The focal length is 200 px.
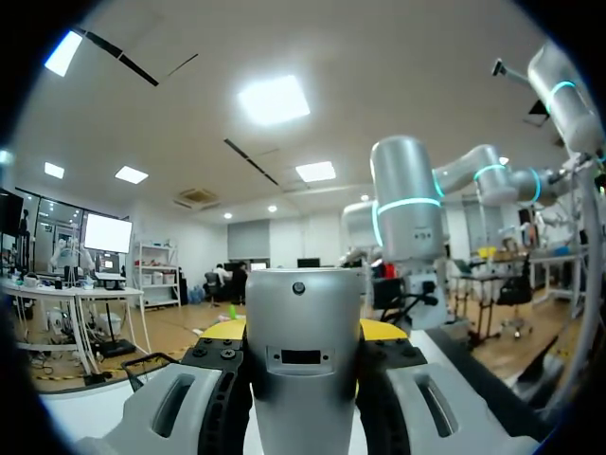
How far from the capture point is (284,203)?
474.3 cm

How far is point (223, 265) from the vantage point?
5619 mm

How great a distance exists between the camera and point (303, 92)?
166.1 cm

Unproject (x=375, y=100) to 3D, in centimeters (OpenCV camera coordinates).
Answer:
(74.2, -146.2, 175.3)

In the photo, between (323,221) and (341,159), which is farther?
(323,221)

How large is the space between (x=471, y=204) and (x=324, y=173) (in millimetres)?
4115

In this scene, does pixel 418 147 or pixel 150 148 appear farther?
pixel 150 148

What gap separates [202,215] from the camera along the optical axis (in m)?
5.036

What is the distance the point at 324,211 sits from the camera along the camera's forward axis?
5.468 metres

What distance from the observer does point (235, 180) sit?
351.5cm

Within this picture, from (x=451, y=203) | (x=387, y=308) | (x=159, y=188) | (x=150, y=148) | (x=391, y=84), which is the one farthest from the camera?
(x=451, y=203)

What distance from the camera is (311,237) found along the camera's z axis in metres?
5.441

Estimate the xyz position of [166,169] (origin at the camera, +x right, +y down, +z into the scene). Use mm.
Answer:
(-2405, -1110, 2663)

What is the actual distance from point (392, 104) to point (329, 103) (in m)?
0.718

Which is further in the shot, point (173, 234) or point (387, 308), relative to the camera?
point (173, 234)

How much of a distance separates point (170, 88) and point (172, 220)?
4060mm

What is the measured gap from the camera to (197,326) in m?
2.691

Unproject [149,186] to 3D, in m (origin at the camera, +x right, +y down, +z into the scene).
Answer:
(-3.236, -0.985, 3.070)

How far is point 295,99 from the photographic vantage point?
5.507 feet

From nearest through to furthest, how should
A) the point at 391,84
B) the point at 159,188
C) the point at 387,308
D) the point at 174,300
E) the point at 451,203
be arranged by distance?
the point at 387,308, the point at 391,84, the point at 159,188, the point at 174,300, the point at 451,203

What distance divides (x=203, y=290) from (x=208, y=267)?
2.393 ft

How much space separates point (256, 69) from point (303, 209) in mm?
4024

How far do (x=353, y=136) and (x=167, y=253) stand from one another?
4966 mm
